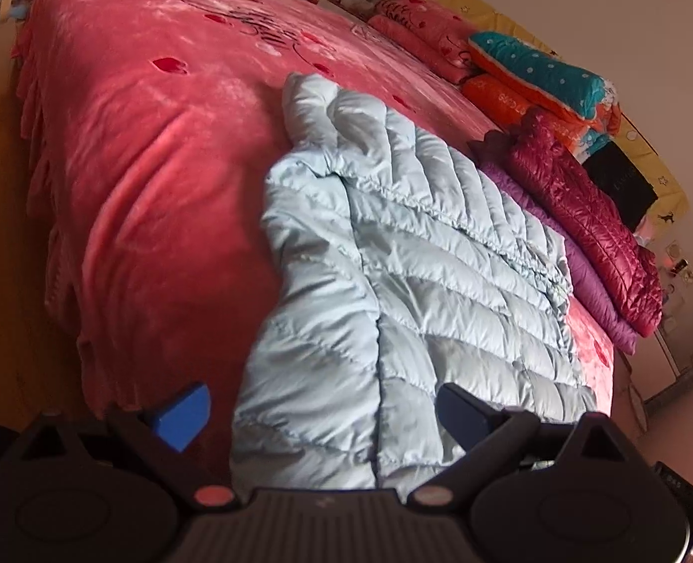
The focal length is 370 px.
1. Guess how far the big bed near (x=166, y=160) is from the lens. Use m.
0.225
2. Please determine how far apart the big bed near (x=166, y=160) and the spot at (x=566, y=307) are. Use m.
0.483
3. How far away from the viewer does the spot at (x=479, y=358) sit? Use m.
0.237
